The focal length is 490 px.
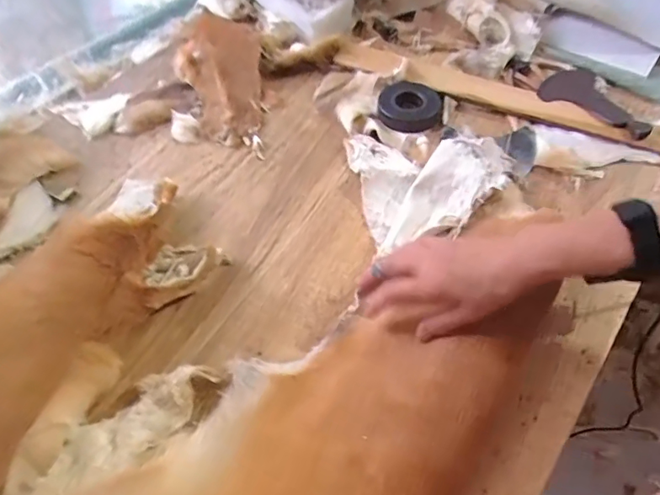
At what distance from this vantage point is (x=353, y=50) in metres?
0.772

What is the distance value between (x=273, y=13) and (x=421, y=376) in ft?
2.069

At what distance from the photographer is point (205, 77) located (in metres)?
0.749

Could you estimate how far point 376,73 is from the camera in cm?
72.5

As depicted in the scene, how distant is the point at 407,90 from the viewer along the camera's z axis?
2.283ft

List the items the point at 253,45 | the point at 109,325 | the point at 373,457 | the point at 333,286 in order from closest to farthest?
the point at 373,457 < the point at 109,325 < the point at 333,286 < the point at 253,45

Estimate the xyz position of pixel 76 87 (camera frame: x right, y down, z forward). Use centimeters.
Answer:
(-39.3, -24.8, 78.8)

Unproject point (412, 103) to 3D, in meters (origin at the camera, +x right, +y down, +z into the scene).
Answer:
(0.115, -0.201, 0.689)

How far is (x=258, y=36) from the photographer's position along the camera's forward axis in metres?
0.759

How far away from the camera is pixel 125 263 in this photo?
19.82 inches

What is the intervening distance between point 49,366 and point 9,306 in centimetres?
6.6

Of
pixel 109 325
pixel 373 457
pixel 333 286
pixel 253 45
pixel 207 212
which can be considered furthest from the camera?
pixel 253 45

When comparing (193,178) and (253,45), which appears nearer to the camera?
(193,178)

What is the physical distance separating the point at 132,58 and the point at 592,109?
2.307 feet

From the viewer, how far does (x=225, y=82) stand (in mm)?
745

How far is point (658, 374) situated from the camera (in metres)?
1.220

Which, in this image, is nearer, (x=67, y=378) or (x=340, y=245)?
(x=67, y=378)

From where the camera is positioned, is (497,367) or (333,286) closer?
(497,367)

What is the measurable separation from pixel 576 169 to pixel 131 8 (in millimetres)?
1777

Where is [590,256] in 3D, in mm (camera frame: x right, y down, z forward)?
(216, 7, 401)

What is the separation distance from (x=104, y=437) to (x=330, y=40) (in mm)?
610

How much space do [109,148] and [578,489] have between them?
1212mm

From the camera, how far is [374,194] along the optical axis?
0.604 m
